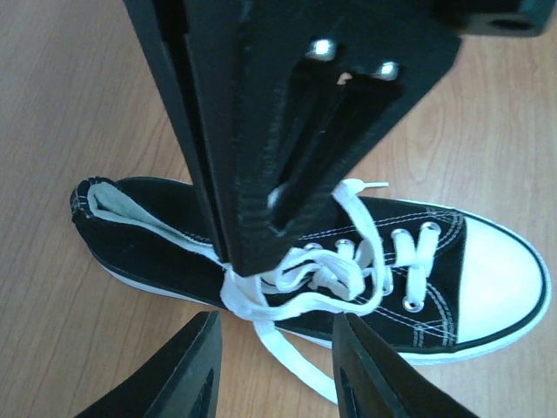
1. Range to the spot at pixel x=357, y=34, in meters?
Somewhere near 0.061 meters.
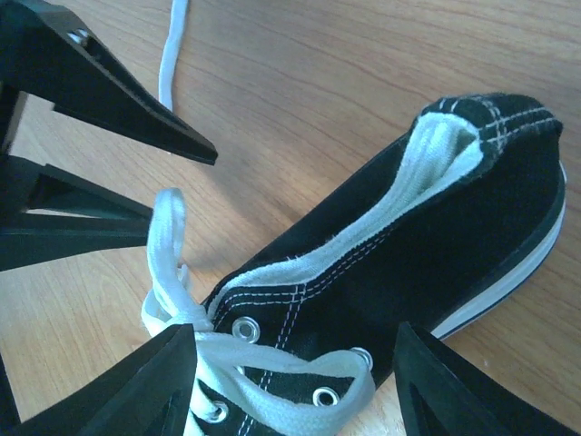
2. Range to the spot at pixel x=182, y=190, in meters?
Somewhere near 0.224 meters.
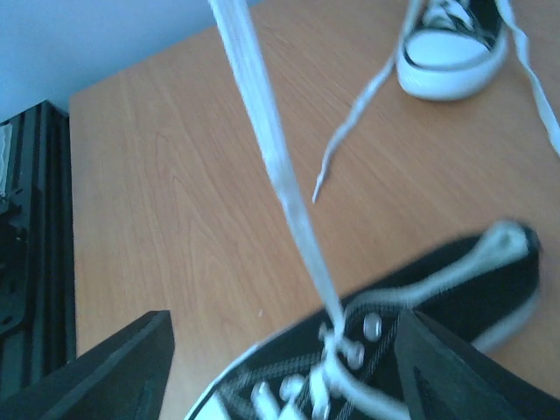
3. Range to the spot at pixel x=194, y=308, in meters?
Somewhere near 0.276 meters.
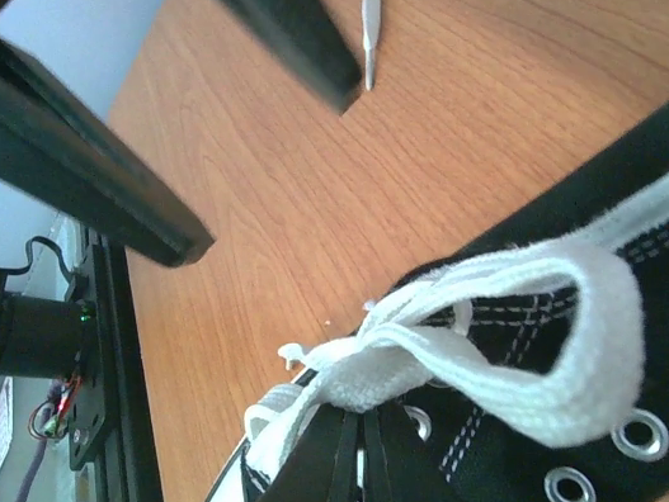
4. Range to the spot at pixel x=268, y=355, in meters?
Somewhere near 0.233 meters.
